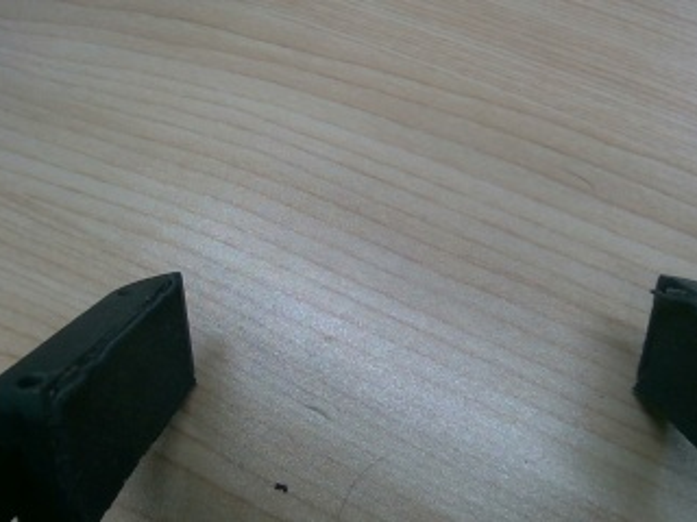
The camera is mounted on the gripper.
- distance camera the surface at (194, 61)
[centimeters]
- approx. 14 centimeters
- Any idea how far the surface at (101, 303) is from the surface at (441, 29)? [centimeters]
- approx. 12 centimeters
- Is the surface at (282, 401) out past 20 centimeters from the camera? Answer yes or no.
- no
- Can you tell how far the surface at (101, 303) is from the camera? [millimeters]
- approx. 75 millimeters
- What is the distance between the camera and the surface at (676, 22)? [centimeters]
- approx. 14 centimeters
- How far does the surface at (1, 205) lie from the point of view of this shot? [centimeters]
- approx. 12 centimeters
